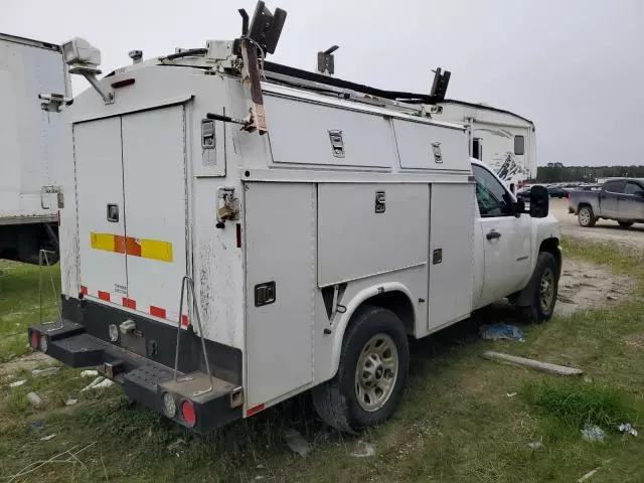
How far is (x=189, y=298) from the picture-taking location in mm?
3164

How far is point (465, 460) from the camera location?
3.50m

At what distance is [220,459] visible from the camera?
3416mm

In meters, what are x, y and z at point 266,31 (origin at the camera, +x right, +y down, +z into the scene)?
(-0.33, -1.24, 3.12)

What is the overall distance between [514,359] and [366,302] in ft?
7.35

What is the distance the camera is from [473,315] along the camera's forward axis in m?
7.14

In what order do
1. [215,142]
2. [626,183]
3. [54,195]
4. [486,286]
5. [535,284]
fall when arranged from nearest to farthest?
1. [215,142]
2. [54,195]
3. [486,286]
4. [535,284]
5. [626,183]

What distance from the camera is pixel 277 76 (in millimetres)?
3611

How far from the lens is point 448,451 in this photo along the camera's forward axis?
360cm

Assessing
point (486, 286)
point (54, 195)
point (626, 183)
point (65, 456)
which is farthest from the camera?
point (626, 183)

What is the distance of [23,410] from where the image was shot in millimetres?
4301

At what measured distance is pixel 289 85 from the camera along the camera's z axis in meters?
3.70

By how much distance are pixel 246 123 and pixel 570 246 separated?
13.6 meters

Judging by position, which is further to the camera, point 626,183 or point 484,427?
point 626,183

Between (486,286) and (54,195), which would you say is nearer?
(54,195)

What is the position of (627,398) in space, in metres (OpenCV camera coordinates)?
(2.50, 1.29, 4.32)

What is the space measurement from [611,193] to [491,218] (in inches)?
620

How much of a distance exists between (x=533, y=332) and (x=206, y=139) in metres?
4.93

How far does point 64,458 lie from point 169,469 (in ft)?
2.62

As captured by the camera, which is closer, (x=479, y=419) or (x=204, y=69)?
(x=204, y=69)

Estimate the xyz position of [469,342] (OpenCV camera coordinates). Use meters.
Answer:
(1.67, 1.15, 6.00)

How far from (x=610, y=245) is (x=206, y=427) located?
46.6ft

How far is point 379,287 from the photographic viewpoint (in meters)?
3.84
